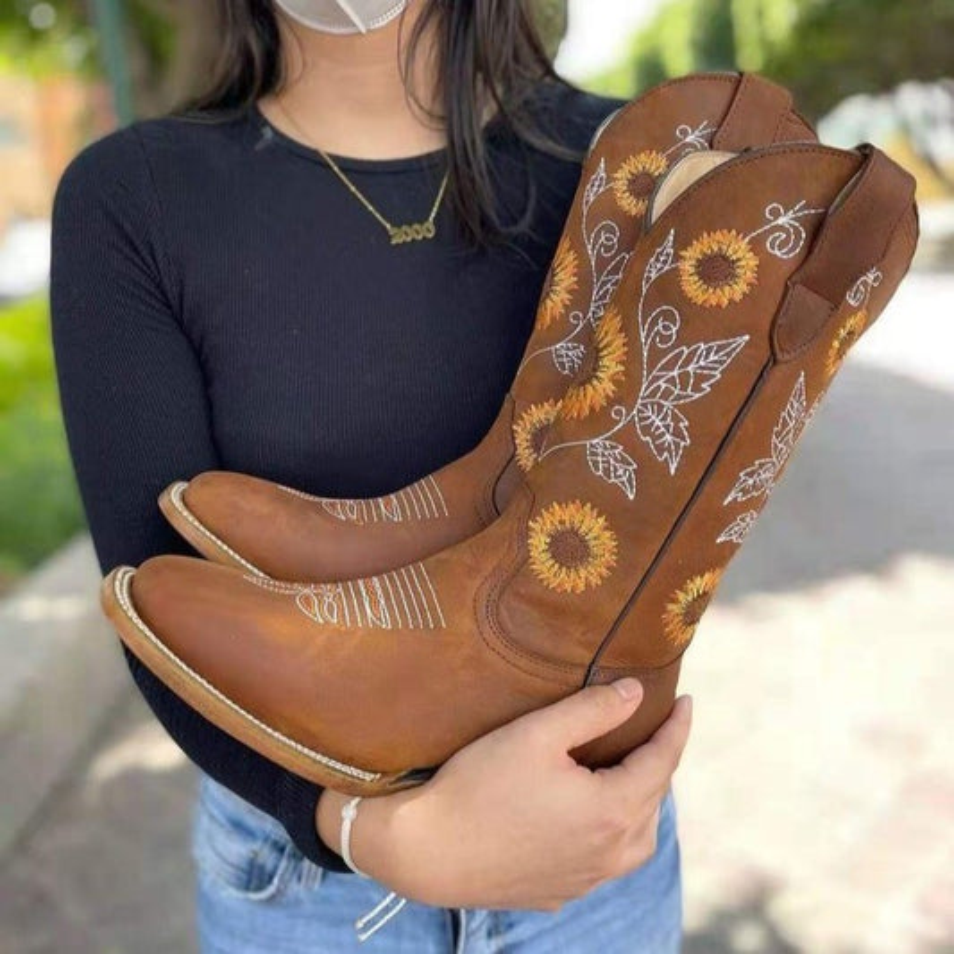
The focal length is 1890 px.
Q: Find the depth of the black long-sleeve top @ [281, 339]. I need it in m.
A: About 1.130 metres.
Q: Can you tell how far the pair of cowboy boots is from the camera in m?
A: Estimated at 0.963 metres.
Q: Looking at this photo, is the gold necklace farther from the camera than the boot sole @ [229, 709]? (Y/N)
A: Y
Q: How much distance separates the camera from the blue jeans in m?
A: Roughly 1.154 metres from the viewpoint.
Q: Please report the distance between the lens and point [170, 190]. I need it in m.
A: It's about 1.121 metres away.
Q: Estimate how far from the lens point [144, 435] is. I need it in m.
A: Point [144, 435] sits about 1.052 metres away.
